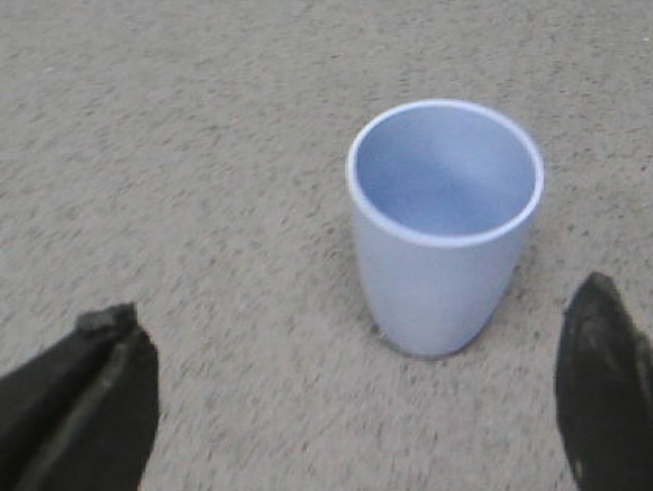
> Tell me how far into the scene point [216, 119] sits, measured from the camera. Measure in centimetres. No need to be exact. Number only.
48
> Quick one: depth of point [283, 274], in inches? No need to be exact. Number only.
16
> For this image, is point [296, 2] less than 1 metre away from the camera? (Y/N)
Y
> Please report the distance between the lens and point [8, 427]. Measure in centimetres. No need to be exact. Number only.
8
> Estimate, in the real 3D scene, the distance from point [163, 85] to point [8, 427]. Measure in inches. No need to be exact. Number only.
18
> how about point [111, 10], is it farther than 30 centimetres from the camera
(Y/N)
Y
